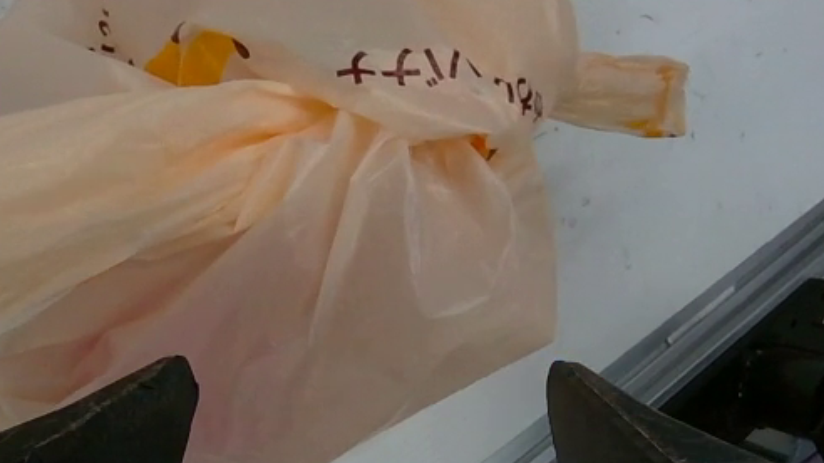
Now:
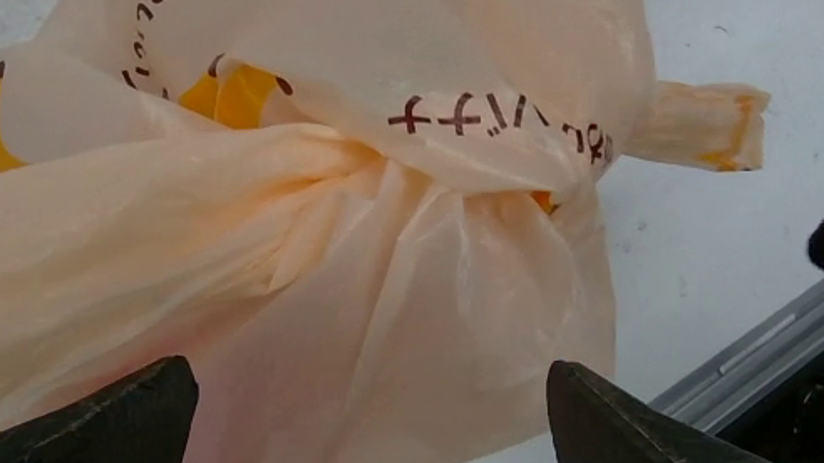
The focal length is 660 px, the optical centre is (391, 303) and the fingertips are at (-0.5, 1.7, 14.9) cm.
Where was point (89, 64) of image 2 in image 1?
[58, 36]
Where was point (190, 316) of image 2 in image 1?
[164, 254]
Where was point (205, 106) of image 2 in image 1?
[169, 72]
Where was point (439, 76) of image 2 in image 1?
[381, 34]
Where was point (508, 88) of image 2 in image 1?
[443, 45]
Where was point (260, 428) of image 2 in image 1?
[234, 364]
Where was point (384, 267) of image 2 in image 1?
[340, 205]
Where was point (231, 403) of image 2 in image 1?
[206, 340]
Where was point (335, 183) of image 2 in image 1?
[292, 135]
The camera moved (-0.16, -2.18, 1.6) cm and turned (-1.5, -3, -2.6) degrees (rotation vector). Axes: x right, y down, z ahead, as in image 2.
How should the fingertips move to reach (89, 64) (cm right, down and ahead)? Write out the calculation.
In image 1: (58, 36)
Lens distortion: small
Without the rotation = (58, 36) rotated by (1.5, 3, 2.6) degrees = (109, 8)
Shift in y = 8 - 64 = -56 px
Pixels from centre = 8 - 303 = -295 px
Depth = (focal length × move down - pixels from centre × move ahead) / shift = (660 × (-2.18) - (-295) × 1.6) / (-56) = (-1438.8 - (-472)) / (-56) = -966.8 / (-56) = 17.3 cm
Right of the camera = (x - centre x) × depth / focal length = (89 - 391) × 17.3 / 660 = -7.9 cm
Down from the camera = (y - centre y) × depth / focal length = (64 - 303) × 17.3 / 660 = -6.3 cm
Offset = (right, down, depth) - fingertips = (-7.9, -6.3, 17.3) - (-0.5, 1.7, 14.9) = (-7.4, -8.0, 2.4) cm
Between the fingers? no
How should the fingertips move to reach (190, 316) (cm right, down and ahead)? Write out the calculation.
In image 1: (164, 254)
Lens distortion: small
Without the rotation = (164, 254) rotated by (1.5, 3, 2.6) degrees = (204, 228)
Shift in y = 228 - 316 = -88 px
Pixels from centre = 228 - 303 = -75 px
Depth = (focal length × move down - pixels from centre × move ahead) / shift = (660 × (-2.18) - (-75) × 1.6) / (-88) = (-1438.8 - (-120)) / (-88) = -1318.8 / (-88) = 15.0 cm
Right of the camera = (x - centre x) × depth / focal length = (190 - 391) × 15.0 / 660 = -4.6 cm
Down from the camera = (y - centre y) × depth / focal length = (316 - 303) × 15.0 / 660 = 0.3 cm
Offset = (right, down, depth) - fingertips = (-4.6, 0.3, 15.0) - (-0.5, 1.7, 14.9) = (-4.1, -1.4, 0.1) cm
Between the fingers? maybe
